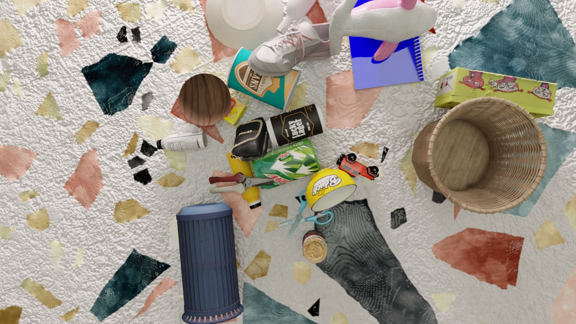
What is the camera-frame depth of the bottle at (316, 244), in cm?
95.2
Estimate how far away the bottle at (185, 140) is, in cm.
98.8
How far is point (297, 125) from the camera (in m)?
0.927
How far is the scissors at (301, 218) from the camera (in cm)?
99.7
